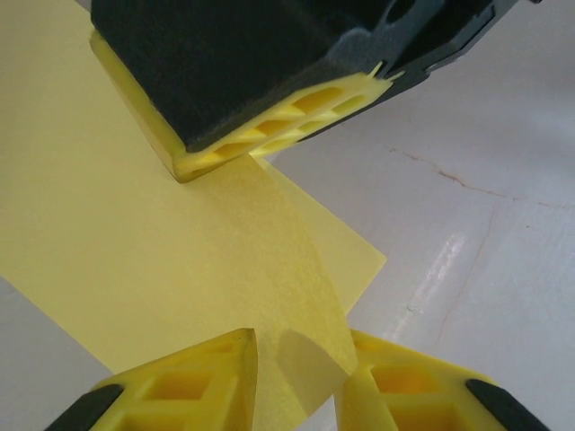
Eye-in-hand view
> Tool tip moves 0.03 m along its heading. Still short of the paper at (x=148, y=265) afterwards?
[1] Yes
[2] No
1
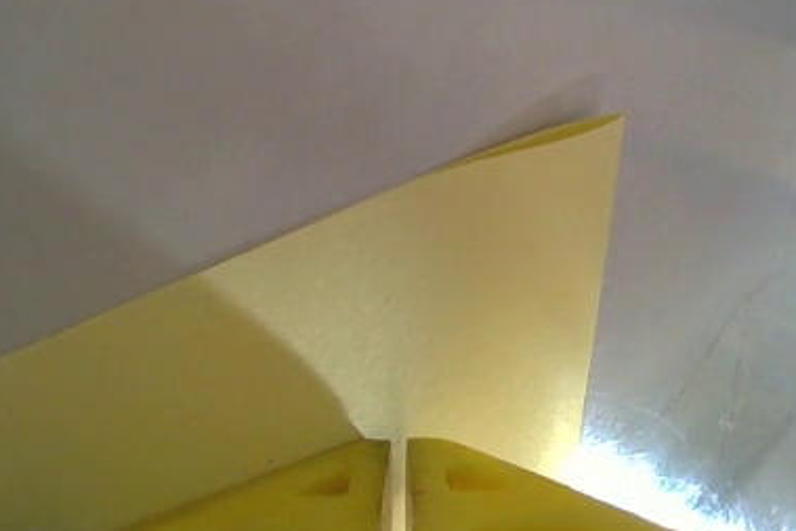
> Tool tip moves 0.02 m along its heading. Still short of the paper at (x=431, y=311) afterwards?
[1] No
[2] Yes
1
